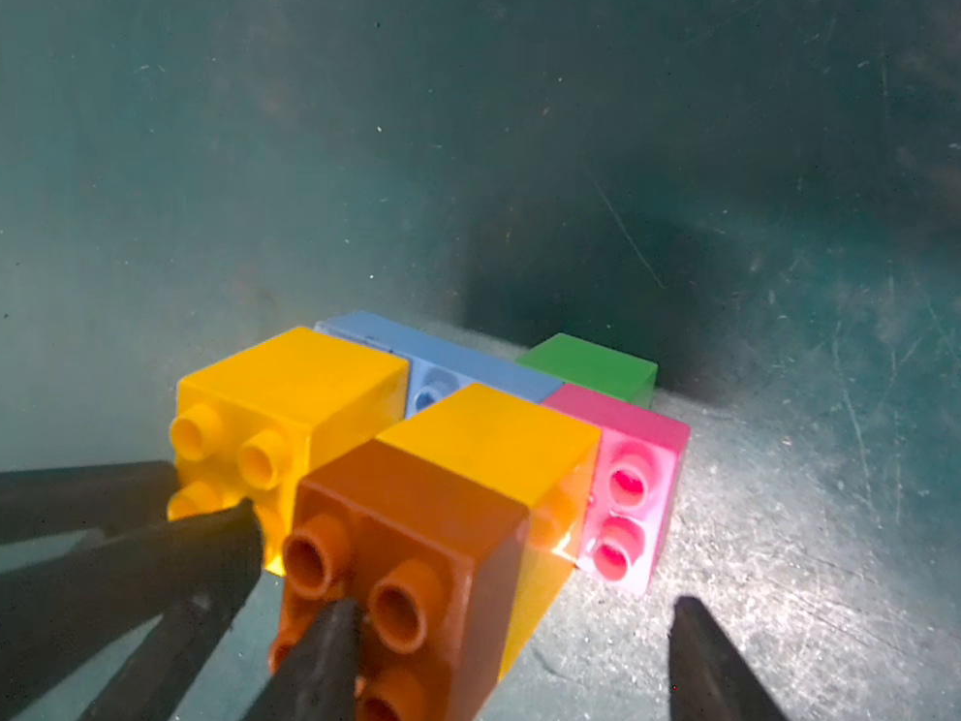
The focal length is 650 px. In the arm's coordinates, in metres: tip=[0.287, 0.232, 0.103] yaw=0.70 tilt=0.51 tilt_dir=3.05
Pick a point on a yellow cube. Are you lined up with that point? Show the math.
Yellow cube: pixel (304, 395)
Where the gripper would land: (497, 644)
Error right in the image: about -0.043 m
Error up in the image: about 0.027 m
Image right, in the arm's axes = (cos(yaw), sin(yaw)) = (cos(0.70), sin(0.70)) = (0.765, 0.644)
Image up, in the arm's axes = (-sin(yaw), cos(yaw)) = (-0.644, 0.765)
Move = error right * image right + error up * image up = -0.043 * (0.765, 0.644) + 0.027 * (-0.644, 0.765) = (-0.050, -0.007) m
Goal = tip + move = (0.287, 0.232) + (-0.050, -0.007) = (0.237, 0.225) m
Length of the move = sqrt((-0.050)^2 + (-0.007)^2) = 0.050 m
Lined up (within 0.02 m)? 0.050 >= 0.02, so no
